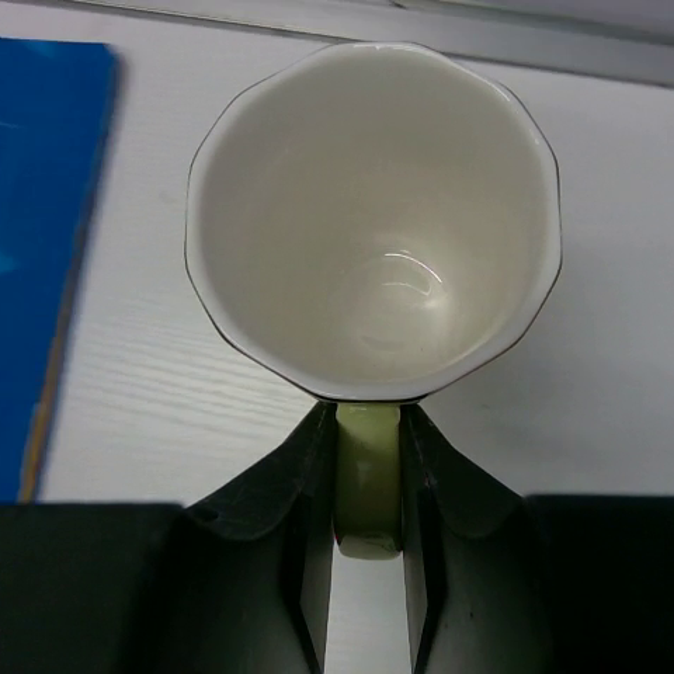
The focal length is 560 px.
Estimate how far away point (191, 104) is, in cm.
27.1
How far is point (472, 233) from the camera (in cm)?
14.5
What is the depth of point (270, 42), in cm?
27.5
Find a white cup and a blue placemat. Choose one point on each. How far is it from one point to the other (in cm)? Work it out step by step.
White cup: pixel (374, 232), depth ≈ 15.8 cm
Blue placemat: pixel (14, 108), depth ≈ 27.2 cm
Gap in the image plane ≈ 19.6 cm
Depth gap = 27.2 - 15.8 = 11.4 cm
Total distance = √(gap in the image plane² + depth gap²) = √(19.6² + 11.4²) = 22.7 cm
